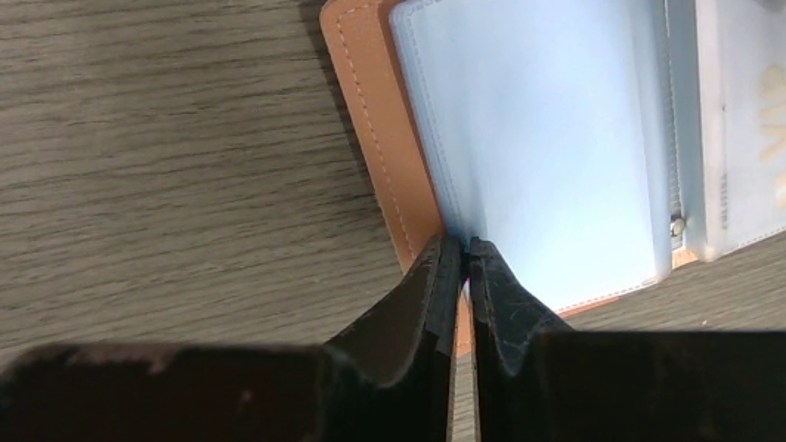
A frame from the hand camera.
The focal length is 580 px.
Scanning the photo from right to left, which object comes up first: the tan leather at x=356, y=28 or the wallet at x=622, y=102? Answer in JSON.
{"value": "the wallet"}
To reach the wallet at x=622, y=102 from the image centre, should the gripper move away from or towards the image's right edge? Answer in JSON.
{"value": "towards"}
